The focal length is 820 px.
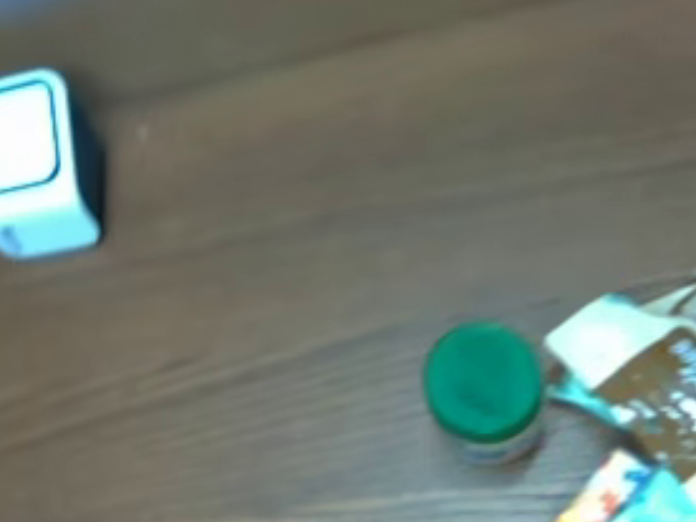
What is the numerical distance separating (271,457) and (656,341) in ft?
0.837

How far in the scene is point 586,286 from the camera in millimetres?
561

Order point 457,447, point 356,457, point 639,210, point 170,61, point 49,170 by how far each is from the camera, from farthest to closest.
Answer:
point 170,61
point 49,170
point 639,210
point 356,457
point 457,447

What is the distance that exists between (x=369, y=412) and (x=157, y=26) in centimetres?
35.2

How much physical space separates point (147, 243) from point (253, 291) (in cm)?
10.6

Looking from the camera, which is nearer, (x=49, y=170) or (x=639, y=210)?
(x=639, y=210)

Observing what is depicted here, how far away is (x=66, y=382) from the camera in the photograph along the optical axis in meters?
0.610

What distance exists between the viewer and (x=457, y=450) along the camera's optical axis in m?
0.524

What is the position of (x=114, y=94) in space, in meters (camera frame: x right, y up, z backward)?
(-0.209, 0.148, -0.729)

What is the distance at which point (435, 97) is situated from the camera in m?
0.658

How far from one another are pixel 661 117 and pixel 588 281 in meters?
0.139

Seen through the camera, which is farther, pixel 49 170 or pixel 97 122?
pixel 97 122

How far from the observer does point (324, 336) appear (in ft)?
1.914

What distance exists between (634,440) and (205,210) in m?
0.358

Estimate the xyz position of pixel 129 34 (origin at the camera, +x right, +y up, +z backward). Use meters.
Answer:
(-0.178, 0.184, -0.667)

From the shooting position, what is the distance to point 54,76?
633 mm

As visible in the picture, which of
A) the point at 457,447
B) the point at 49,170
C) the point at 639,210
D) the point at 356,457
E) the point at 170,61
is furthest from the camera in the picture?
the point at 170,61

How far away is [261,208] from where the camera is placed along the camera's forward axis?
0.646 m

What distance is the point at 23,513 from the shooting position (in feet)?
1.865

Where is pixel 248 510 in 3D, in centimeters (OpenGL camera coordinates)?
(-6.7, -16.8, -53.6)

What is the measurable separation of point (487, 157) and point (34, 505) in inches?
16.55

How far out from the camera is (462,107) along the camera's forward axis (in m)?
0.648

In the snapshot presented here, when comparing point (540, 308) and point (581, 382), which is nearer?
point (581, 382)
